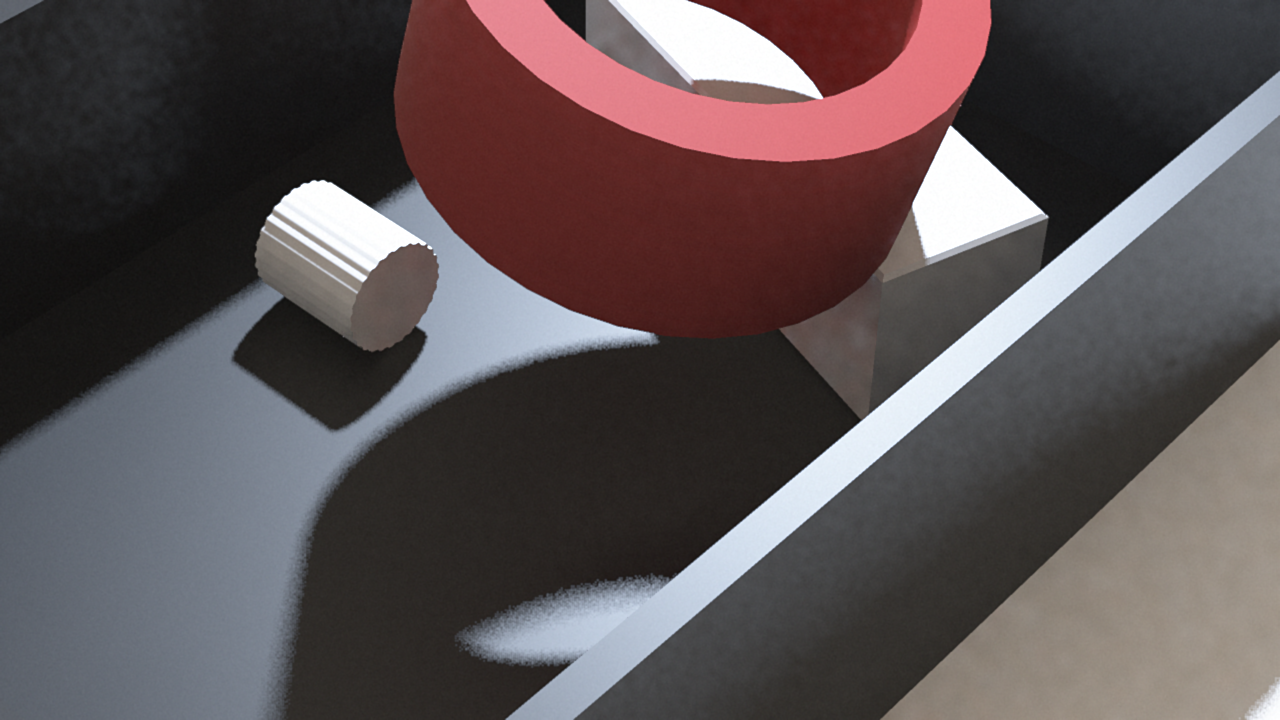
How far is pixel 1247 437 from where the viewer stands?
49.6cm

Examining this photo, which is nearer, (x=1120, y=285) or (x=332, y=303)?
(x=1120, y=285)

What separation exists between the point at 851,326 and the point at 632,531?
59mm

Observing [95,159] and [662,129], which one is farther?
[95,159]

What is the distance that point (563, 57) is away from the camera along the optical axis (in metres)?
0.412

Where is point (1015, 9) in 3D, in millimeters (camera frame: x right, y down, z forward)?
(83, -77, 545)

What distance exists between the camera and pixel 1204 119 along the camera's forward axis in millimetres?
524

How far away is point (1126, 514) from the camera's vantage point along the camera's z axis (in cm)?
48.0

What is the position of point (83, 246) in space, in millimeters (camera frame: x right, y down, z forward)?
(-116, -24, 513)

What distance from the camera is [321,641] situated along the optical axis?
0.450 meters

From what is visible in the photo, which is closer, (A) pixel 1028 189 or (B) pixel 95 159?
(B) pixel 95 159

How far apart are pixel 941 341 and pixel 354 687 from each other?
0.441 ft

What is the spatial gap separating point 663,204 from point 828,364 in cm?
9.1

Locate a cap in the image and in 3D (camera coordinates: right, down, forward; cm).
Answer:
(347,265), at (-5.8, -1.9, 49.2)

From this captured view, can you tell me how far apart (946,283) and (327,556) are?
0.129 metres

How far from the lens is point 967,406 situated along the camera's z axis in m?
0.403

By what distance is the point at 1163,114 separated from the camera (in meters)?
0.531

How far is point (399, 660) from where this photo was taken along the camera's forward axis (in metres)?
0.447
